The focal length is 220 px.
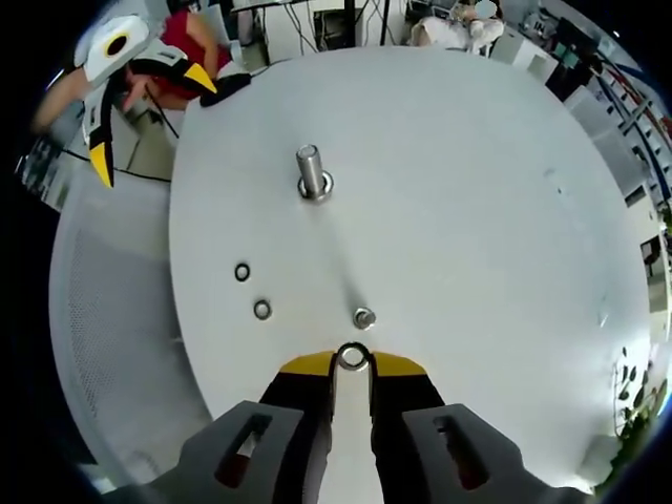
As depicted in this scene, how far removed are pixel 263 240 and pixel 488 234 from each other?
0.811ft

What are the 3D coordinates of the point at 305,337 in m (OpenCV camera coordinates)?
(-0.035, 0.073, 0.191)

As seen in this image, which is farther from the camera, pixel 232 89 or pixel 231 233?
pixel 232 89

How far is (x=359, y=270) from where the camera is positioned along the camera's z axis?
207 mm

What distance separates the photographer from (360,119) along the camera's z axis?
0.265 m

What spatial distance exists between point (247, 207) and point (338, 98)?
8.69 inches

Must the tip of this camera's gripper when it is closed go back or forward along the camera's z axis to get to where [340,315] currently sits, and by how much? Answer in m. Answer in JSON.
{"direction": "forward", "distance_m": 0.070}

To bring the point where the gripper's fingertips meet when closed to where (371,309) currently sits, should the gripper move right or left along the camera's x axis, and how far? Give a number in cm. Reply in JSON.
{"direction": "right", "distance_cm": 2.0}

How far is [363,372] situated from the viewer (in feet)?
0.590

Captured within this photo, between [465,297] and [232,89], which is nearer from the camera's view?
[465,297]

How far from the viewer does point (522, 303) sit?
0.190 meters

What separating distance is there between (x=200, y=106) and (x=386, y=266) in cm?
47.2

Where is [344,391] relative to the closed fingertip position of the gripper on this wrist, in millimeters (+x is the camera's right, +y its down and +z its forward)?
(-3, 59, 50)

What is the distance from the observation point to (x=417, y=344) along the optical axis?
0.185 meters

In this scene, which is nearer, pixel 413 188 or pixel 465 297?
pixel 465 297

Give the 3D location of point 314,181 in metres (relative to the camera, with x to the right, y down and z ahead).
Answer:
(-0.027, -0.070, 0.195)

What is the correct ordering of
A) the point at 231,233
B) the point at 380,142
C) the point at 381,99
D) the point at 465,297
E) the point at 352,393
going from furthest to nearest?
the point at 381,99, the point at 380,142, the point at 231,233, the point at 465,297, the point at 352,393

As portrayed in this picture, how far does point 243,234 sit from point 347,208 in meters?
0.114

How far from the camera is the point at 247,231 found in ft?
0.728

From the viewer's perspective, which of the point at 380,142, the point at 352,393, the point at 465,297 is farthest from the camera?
the point at 380,142

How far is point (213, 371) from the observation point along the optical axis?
0.594 ft

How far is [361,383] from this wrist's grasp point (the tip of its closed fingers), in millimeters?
74

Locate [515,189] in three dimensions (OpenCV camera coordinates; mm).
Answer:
(237, -94, 232)

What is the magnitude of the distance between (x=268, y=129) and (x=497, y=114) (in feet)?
1.332

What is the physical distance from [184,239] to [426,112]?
1.256 feet

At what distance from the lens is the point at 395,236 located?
0.706ft

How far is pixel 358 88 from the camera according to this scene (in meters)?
0.289
